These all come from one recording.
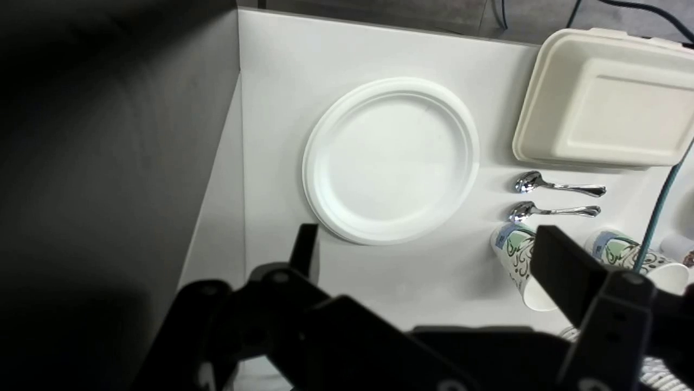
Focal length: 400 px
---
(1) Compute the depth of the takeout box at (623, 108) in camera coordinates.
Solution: 445 mm
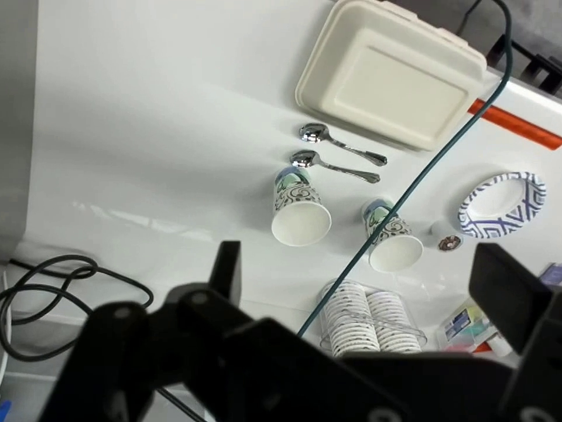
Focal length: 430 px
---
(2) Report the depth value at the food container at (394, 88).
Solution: 541 mm
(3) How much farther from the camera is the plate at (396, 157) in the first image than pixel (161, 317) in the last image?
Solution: 379 mm
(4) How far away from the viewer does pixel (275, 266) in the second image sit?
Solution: 839 mm
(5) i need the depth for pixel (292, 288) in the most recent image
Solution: 889 mm
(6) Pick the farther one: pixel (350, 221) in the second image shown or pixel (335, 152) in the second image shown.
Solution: Pixel (350, 221) in the second image shown
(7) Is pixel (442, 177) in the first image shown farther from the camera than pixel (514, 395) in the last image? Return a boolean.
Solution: True
